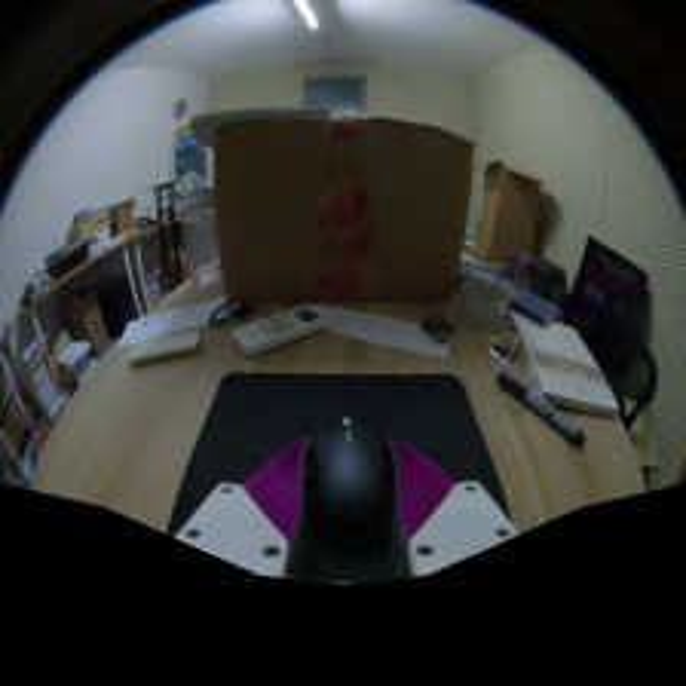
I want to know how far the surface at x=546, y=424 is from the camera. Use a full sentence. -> The photo places the surface at x=546, y=424 at a depth of 22.4 centimeters.
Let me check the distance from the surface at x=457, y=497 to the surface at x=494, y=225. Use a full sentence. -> The Euclidean distance from the surface at x=457, y=497 to the surface at x=494, y=225 measures 208.0 centimeters.
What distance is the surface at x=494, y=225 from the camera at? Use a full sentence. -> The camera is separated from the surface at x=494, y=225 by 160.8 centimeters.
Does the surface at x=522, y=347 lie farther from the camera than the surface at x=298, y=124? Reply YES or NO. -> YES
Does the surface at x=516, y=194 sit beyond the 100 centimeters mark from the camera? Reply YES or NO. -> YES
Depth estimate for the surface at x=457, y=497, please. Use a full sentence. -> Relative to the camera, the surface at x=457, y=497 sits at a depth of 8.6 centimeters.
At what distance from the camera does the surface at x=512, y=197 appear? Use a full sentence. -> The surface at x=512, y=197 lies at roughly 142.8 centimeters from the camera.
